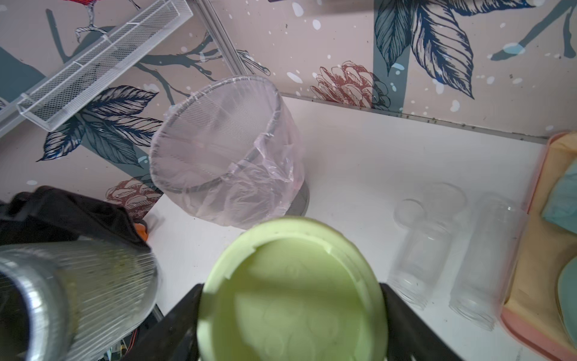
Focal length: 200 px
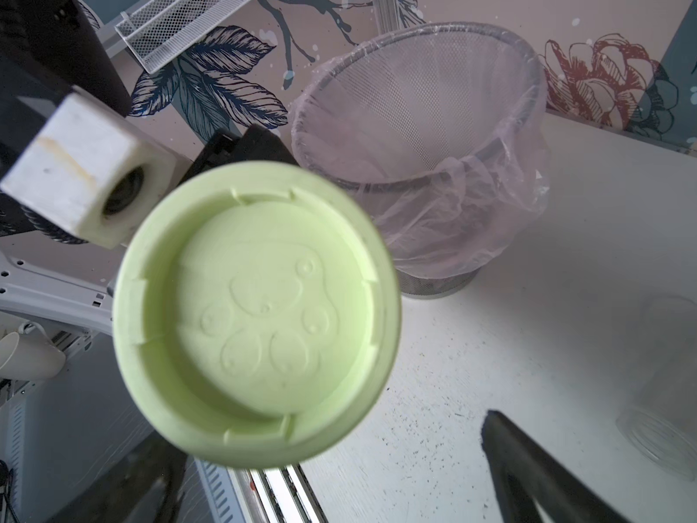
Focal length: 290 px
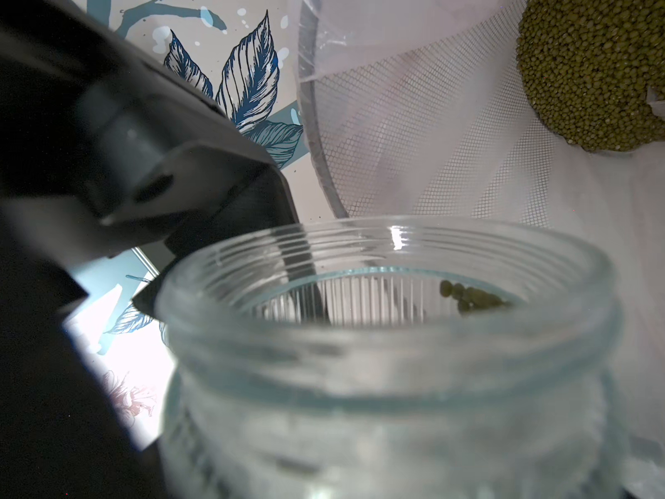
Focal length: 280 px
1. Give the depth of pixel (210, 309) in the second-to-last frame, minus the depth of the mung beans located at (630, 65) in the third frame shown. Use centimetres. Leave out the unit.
-11
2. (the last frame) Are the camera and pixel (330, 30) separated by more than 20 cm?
no
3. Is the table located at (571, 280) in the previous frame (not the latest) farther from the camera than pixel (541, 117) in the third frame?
yes
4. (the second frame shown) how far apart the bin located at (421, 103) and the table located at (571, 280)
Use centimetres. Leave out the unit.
31
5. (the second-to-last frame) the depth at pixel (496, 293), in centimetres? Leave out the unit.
45
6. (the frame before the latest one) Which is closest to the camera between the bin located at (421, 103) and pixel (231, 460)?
pixel (231, 460)
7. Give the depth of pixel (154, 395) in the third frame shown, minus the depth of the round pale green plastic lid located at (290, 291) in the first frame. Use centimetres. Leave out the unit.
35
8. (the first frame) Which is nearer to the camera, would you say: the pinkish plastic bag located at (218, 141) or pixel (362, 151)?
pinkish plastic bag located at (218, 141)
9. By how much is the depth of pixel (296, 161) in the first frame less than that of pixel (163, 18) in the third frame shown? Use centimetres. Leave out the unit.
16
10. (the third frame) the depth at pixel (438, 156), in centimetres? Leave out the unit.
26
